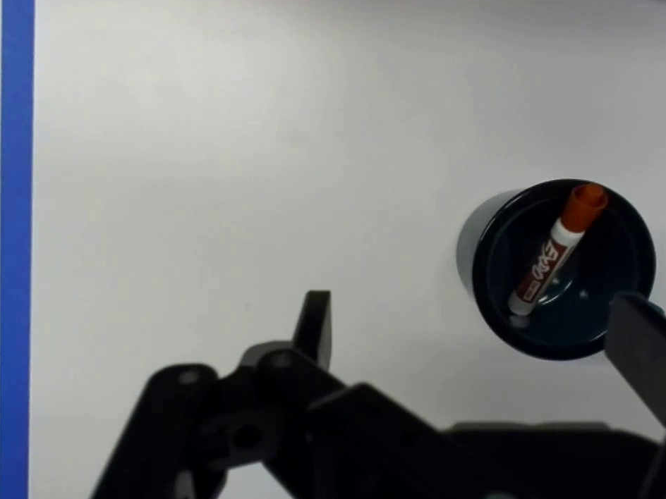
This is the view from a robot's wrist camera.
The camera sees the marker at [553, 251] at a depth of 12 inches.
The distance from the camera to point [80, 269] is 16 inches.
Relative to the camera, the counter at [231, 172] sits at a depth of 15 inches.
